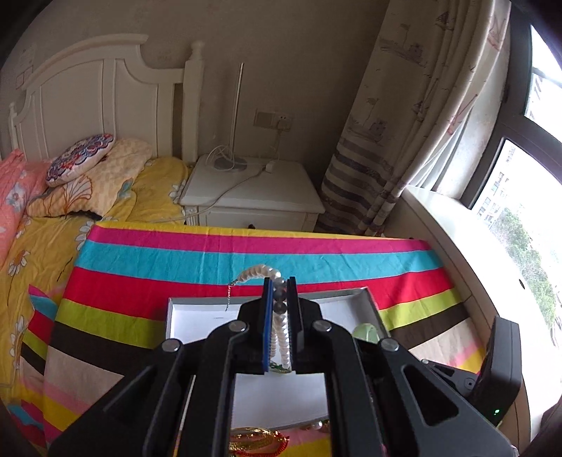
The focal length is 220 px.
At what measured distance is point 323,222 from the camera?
2.949 feet

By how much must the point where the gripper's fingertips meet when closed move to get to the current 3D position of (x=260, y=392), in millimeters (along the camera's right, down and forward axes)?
(-23, 156, 74)

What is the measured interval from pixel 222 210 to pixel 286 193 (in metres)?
0.25

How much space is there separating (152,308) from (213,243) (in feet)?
0.52

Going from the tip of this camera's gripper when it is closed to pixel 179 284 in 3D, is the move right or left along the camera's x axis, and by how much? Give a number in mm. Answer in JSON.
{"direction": "left", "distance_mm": 152}

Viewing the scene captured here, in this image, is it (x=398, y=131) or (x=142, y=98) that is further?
(x=142, y=98)

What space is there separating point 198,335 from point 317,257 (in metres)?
0.25

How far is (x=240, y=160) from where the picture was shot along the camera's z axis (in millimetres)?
988

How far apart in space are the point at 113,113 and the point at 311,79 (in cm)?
96.0

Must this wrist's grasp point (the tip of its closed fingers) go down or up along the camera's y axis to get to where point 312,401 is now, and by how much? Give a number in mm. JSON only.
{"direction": "down", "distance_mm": 174}

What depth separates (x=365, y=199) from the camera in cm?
80.0

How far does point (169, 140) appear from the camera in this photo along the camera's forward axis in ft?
2.85

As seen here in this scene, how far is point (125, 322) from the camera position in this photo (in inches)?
8.95

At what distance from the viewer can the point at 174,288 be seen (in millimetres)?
290

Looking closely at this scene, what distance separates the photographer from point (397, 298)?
0.35 metres

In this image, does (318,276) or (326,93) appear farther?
(326,93)

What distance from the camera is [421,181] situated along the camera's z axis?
637mm

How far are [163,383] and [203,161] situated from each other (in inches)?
39.27

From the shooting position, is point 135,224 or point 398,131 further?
point 398,131

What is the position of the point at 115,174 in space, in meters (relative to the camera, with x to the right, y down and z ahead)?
(-0.627, -0.217, 0.626)

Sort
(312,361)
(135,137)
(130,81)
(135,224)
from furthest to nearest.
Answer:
(135,137) > (130,81) > (135,224) > (312,361)

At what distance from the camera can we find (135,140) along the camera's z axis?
2.563 ft

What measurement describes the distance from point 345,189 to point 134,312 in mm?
792

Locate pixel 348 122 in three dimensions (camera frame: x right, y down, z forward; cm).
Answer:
(27.1, -42.8, 74.7)

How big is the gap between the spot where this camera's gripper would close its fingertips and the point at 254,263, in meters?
0.23

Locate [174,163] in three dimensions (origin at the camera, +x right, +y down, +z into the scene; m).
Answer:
(-0.474, -0.305, 0.860)

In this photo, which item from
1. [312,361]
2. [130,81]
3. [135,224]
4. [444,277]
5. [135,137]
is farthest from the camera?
[135,137]
